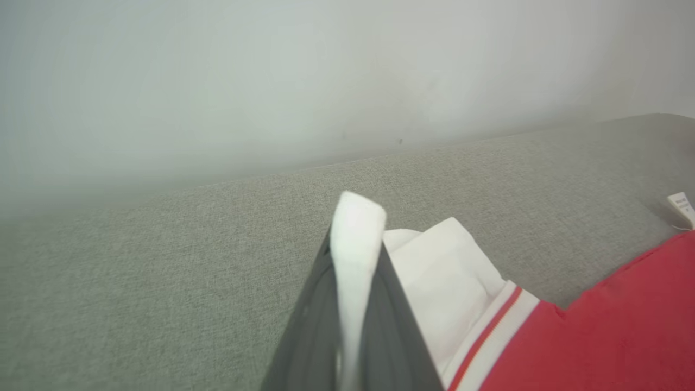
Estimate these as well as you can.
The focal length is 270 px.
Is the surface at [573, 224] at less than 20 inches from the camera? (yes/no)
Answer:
yes
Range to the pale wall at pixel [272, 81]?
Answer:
about 12.1 inches
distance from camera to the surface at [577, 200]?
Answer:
about 9.7 inches
